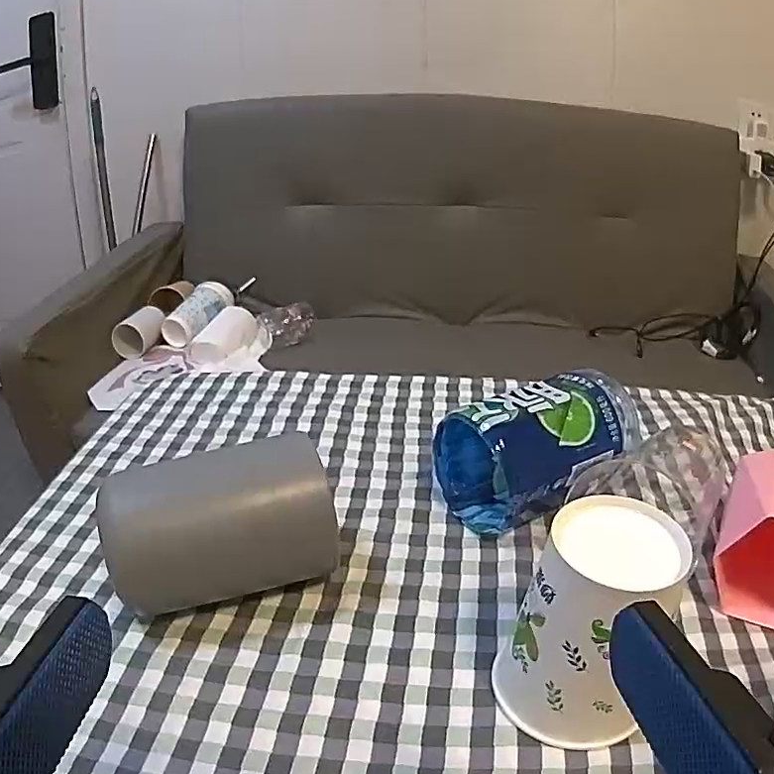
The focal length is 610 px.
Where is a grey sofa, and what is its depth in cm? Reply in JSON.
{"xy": [462, 269], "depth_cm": 114.8}
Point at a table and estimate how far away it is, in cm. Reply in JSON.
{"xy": [333, 744], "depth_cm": 21.5}
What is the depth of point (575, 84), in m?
1.054
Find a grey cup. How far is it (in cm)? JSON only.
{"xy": [219, 521], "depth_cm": 25.1}
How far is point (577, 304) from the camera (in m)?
1.131
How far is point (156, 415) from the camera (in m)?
0.448
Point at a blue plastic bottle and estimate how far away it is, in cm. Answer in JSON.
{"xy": [531, 447], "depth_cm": 30.0}
